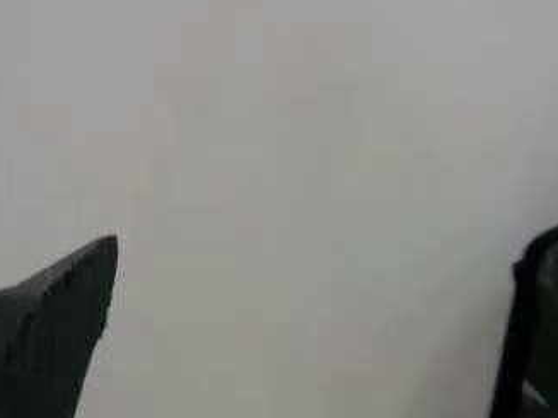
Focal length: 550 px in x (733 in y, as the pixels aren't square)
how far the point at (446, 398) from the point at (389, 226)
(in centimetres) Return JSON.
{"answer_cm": 14.2}

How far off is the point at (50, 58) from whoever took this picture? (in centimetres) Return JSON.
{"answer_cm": 52.9}

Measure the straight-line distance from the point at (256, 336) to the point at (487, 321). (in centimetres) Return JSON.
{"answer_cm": 22.3}

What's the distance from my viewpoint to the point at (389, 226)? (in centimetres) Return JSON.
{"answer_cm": 52.4}

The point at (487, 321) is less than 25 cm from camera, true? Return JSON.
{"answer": false}

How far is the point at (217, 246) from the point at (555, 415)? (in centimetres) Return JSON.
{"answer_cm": 33.3}

